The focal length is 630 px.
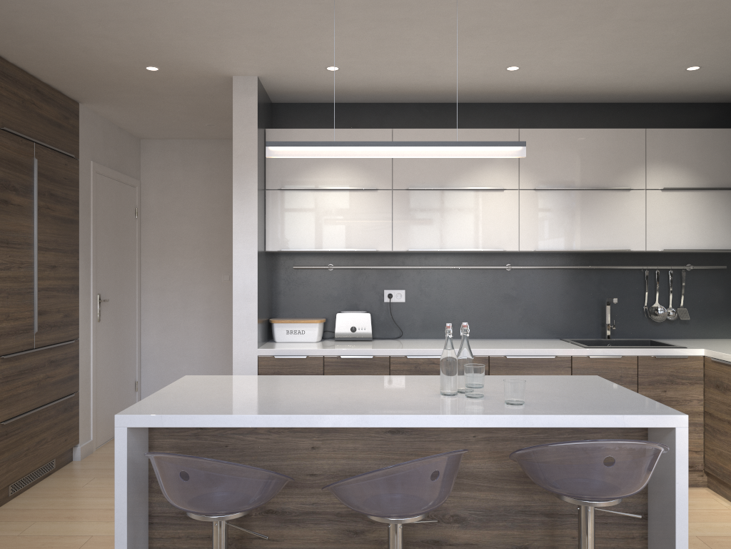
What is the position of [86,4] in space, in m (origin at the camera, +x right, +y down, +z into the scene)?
(-1.24, -1.20, 2.82)

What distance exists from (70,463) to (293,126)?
2787 millimetres

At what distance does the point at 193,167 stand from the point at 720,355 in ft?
14.2

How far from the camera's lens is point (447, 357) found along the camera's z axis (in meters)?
2.34

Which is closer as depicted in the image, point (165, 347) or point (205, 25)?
point (205, 25)

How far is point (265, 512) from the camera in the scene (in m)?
2.23

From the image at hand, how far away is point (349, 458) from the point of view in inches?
87.8

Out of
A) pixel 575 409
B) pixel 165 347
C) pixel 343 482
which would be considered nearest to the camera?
pixel 343 482

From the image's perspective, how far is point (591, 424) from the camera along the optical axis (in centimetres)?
203

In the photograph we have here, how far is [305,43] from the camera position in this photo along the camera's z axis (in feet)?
10.8

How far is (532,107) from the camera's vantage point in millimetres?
4429

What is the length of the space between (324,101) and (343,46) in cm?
107

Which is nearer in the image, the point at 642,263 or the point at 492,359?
the point at 492,359

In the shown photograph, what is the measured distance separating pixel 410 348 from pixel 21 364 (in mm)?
2287

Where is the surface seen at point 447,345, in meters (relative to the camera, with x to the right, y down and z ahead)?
(0.30, 0.26, 2.35)

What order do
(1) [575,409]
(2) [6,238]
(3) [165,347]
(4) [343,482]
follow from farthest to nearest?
(3) [165,347], (2) [6,238], (1) [575,409], (4) [343,482]

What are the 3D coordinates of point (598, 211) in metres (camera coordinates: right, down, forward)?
(1.51, -0.41, 4.11)

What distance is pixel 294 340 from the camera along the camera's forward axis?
4.18m

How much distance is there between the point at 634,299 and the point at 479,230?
127 centimetres

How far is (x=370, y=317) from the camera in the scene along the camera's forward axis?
4252 mm

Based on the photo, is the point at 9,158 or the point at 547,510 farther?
the point at 9,158

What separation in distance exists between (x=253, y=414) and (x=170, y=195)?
4.02m

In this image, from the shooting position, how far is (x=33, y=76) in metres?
3.82
